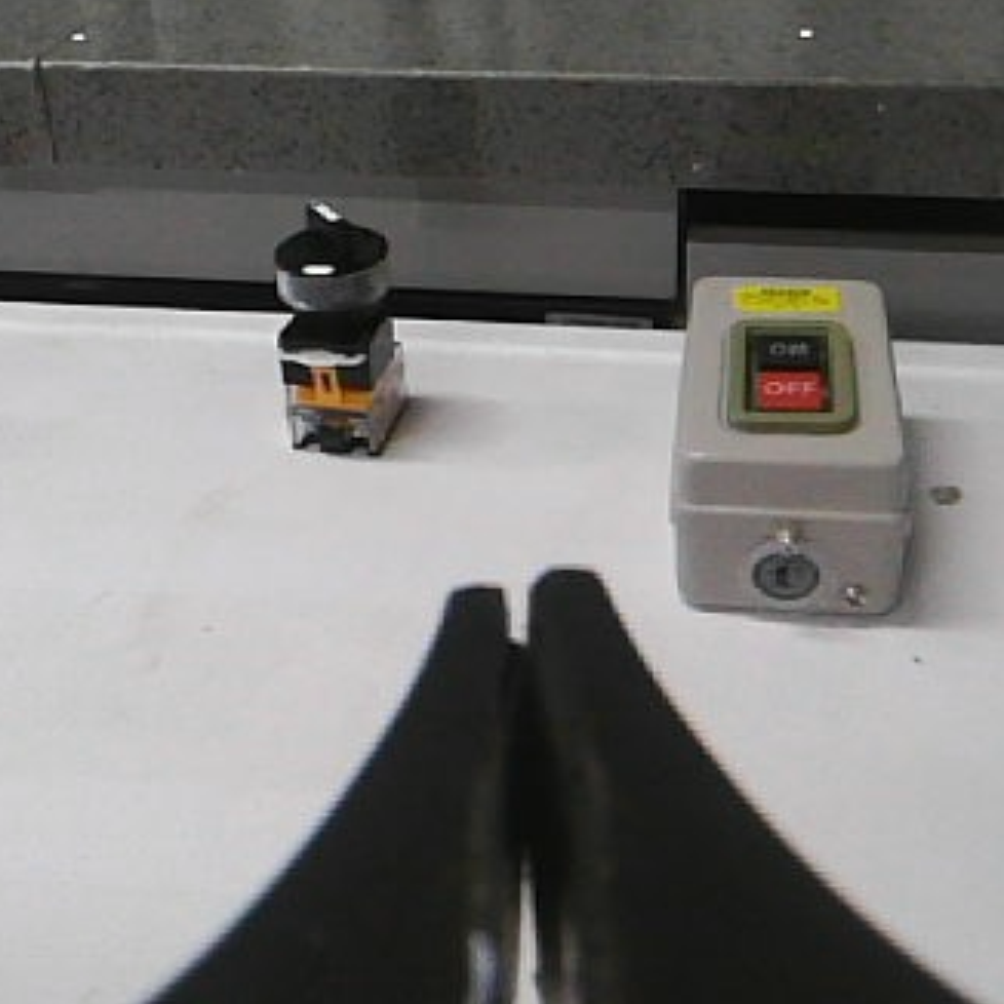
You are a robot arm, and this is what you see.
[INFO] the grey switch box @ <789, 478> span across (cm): 5.6
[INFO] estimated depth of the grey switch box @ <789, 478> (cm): 37.3
